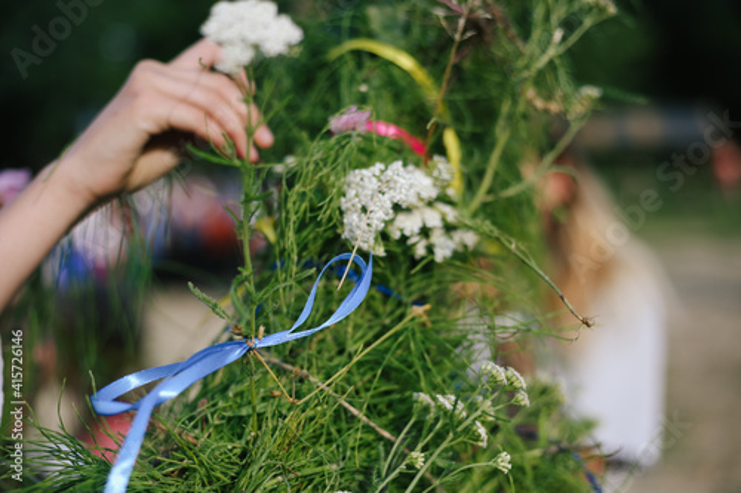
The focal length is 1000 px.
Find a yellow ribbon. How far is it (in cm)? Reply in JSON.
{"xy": [423, 83], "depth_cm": 63.8}
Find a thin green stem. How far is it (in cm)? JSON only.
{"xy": [446, 79], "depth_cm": 58.7}
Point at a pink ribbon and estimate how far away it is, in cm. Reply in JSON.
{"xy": [396, 135], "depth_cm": 59.1}
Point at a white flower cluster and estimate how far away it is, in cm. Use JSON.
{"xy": [412, 215], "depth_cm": 55.4}
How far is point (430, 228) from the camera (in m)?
0.572
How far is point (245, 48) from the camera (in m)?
0.550
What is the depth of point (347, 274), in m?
0.575
